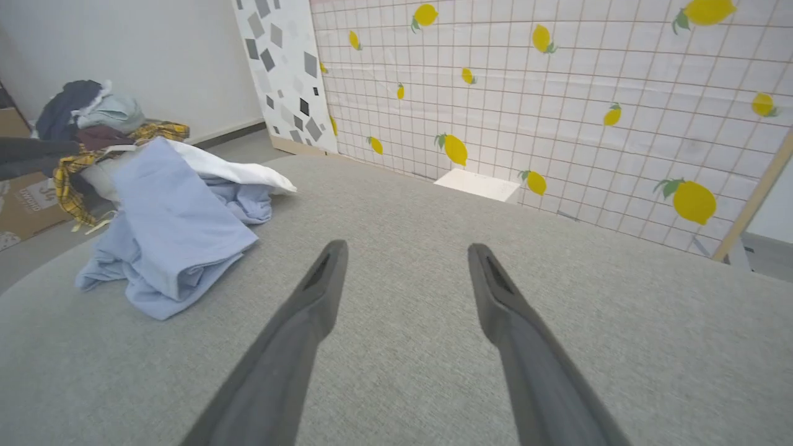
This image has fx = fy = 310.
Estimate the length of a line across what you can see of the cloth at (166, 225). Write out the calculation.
Actual span ≈ 14.3 cm
Edges: (112, 280), (207, 186)
Span in pixels = sqrt((207 - 112)^2 + (280 - 186)^2) = 134 px
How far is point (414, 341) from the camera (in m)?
0.220
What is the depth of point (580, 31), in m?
0.623
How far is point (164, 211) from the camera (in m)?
0.280
